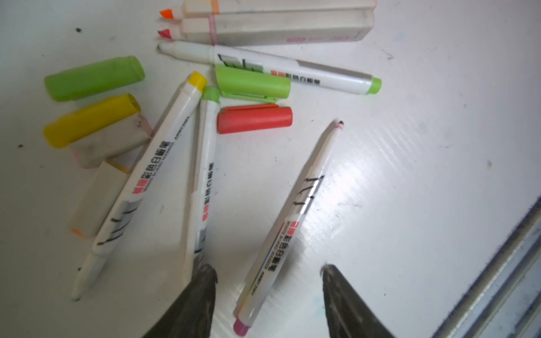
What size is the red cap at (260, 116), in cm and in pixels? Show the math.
Actual size: about 4.2 cm
Opposite edges: (218, 121), (292, 113)
Size in pixels = sqrt((292 - 218)^2 + (121 - 113)^2) = 74 px
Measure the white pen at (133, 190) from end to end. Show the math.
Actual size: about 13.2 cm
Opposite edges: (72, 298), (200, 74)
Size in pixels = sqrt((200 - 72)^2 + (298 - 74)^2) = 258 px
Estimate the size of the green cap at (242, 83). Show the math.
Actual size: about 4.1 cm
Opposite edges: (216, 79), (289, 92)
Size in pixels = sqrt((289 - 216)^2 + (92 - 79)^2) = 74 px
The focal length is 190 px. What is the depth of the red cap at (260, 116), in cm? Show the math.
Distance = focal length * actual size / size in pixels = 190 * 4.2 / 74 = 10.8 cm
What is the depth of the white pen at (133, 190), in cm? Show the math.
Distance = focal length * actual size / size in pixels = 190 * 13.2 / 258 = 9.7 cm
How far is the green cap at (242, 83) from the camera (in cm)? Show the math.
Distance = focal length * actual size / size in pixels = 190 * 4.1 / 74 = 10.5 cm
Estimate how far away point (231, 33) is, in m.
0.101
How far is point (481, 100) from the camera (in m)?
0.135
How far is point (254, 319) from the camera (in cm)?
11.2
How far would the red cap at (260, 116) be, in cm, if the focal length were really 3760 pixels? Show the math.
Distance = focal length * actual size / size in pixels = 3760 * 4.2 / 74 = 213.4 cm
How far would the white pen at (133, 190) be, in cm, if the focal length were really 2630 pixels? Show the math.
Distance = focal length * actual size / size in pixels = 2630 * 13.2 / 258 = 134.6 cm
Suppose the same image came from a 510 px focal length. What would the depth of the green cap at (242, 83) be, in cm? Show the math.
Distance = focal length * actual size / size in pixels = 510 * 4.1 / 74 = 28.3 cm
